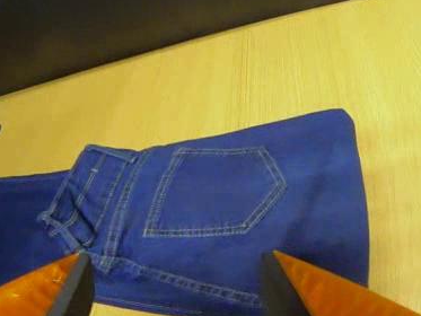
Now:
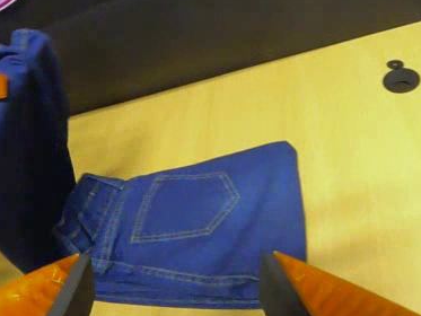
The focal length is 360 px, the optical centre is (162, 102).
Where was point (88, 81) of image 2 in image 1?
[94, 31]
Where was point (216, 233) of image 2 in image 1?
[260, 224]
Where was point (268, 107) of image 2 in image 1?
[313, 64]
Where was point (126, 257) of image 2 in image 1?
[139, 251]
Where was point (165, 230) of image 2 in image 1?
[194, 219]
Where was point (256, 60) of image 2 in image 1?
[295, 8]
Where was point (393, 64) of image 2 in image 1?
out of view
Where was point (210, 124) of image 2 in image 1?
[243, 84]
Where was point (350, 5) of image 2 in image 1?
out of view
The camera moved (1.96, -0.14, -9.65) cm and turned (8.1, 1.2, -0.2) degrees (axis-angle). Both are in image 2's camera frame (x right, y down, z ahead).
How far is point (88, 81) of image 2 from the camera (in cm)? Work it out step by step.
In image 1: (94, 31)
Lens distortion: too large to triangulate
Estimated depth ≈ 62.8 cm
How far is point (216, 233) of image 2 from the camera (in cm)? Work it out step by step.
In image 1: (260, 224)
Lens distortion: too large to triangulate
Estimated depth ≈ 36.5 cm
